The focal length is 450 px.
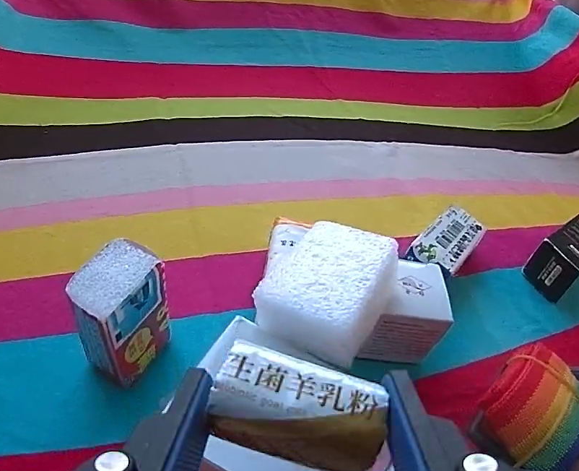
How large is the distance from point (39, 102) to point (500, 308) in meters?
0.408

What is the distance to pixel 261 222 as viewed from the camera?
0.293m

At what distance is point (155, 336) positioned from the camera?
0.196 meters

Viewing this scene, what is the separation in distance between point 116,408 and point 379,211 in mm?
227

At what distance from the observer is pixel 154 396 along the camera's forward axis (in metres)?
0.191

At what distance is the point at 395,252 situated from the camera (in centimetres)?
19.5

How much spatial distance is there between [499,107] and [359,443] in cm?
55.6

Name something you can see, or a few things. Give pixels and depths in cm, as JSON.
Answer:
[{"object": "white sachet pack", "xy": [303, 402], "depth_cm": 10.3}, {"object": "striped cloth", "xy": [184, 52], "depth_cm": 45.1}]

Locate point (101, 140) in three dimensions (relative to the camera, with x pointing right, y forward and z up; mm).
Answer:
(-151, 332, 78)

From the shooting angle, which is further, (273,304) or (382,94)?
(382,94)

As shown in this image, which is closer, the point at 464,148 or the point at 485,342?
the point at 485,342

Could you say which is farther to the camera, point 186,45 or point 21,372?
point 186,45

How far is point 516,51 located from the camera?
58.3 centimetres

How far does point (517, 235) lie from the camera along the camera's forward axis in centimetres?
34.4

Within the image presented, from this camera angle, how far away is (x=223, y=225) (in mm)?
285

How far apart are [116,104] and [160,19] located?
15.3 cm

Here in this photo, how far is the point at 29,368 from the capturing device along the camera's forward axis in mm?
185

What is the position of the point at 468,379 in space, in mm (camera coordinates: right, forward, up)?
(102, 229, -81)
